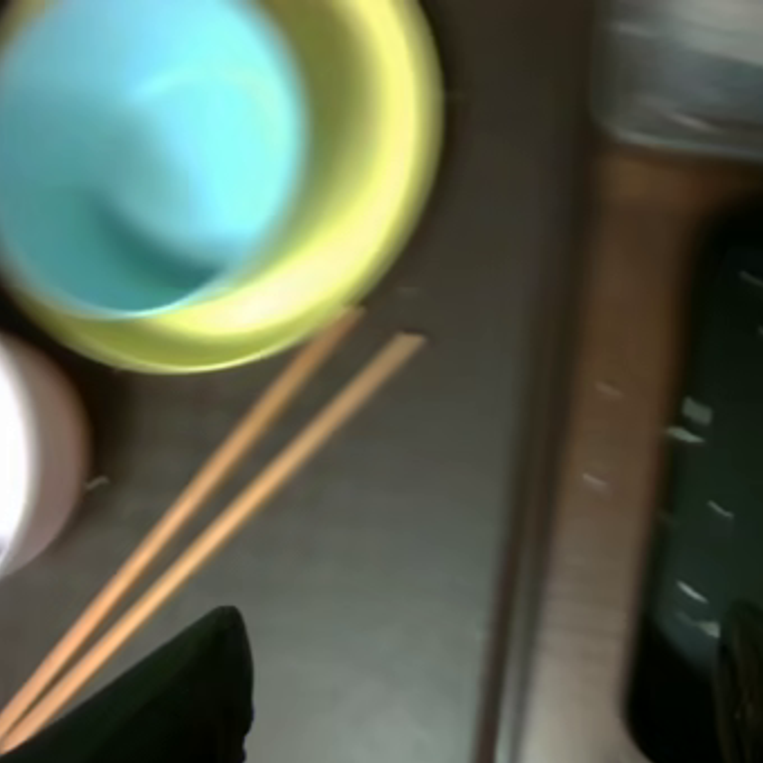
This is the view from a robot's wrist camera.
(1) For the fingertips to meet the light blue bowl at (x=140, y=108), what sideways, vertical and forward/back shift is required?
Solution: Left by 133 mm, up by 57 mm and forward by 239 mm
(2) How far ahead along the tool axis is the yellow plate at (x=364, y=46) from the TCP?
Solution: 230 mm
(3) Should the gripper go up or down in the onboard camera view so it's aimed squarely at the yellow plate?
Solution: Up
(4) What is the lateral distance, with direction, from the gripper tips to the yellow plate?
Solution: Left by 41 mm
